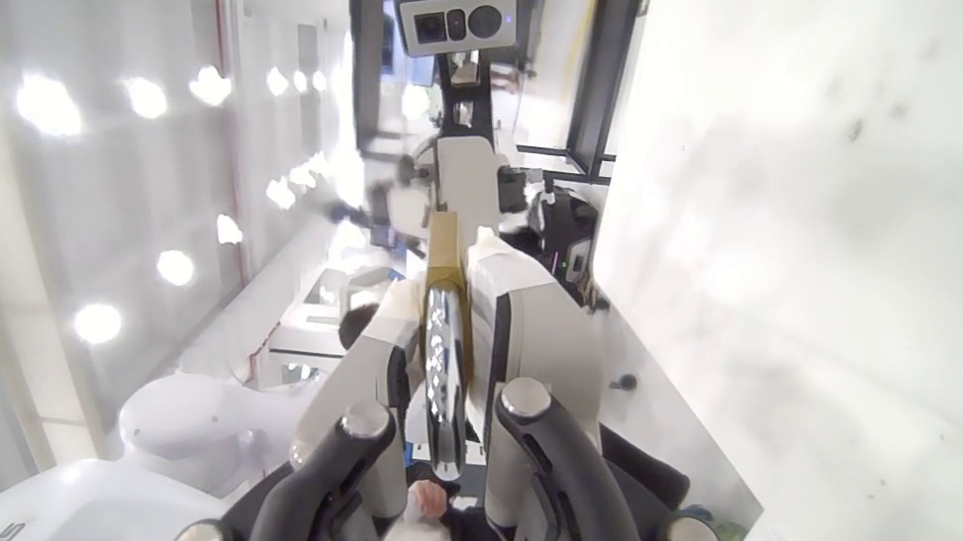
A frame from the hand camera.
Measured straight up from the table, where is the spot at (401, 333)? 0.210 m.
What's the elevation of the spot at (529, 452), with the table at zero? 0.184 m.
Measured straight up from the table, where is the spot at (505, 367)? 0.187 m.
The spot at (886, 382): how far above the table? 0.000 m.
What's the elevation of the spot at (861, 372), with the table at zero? 0.000 m.
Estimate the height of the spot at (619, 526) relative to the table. 0.174 m.
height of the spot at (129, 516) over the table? 0.404 m.
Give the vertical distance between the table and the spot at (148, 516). 0.393 m.
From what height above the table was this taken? 0.201 m.
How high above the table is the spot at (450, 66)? 0.207 m.
